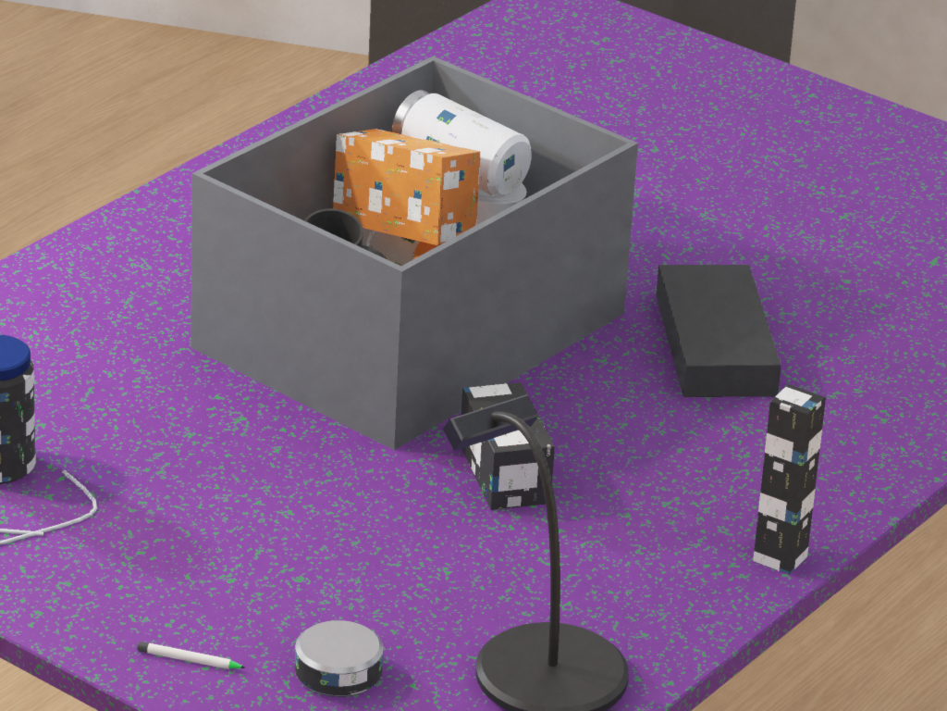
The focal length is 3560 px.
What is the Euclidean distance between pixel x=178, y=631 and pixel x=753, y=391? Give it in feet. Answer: Looks like 2.5 feet.
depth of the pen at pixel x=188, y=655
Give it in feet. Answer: 11.3 feet from the camera.
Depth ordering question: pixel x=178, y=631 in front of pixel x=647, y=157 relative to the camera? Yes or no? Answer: yes
